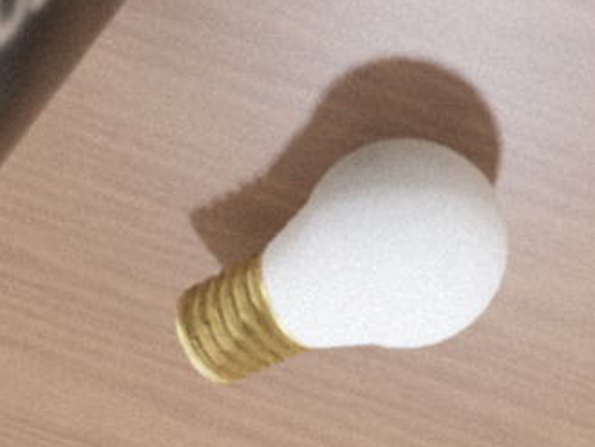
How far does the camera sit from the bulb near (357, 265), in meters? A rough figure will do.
approximately 0.12 meters

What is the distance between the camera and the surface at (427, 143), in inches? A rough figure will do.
approximately 5 inches

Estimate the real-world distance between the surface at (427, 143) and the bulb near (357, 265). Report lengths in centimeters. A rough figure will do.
approximately 2 centimeters

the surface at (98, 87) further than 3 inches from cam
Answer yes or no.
yes

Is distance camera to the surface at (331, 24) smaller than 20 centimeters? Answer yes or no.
yes

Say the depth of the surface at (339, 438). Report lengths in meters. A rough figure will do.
approximately 0.17 meters

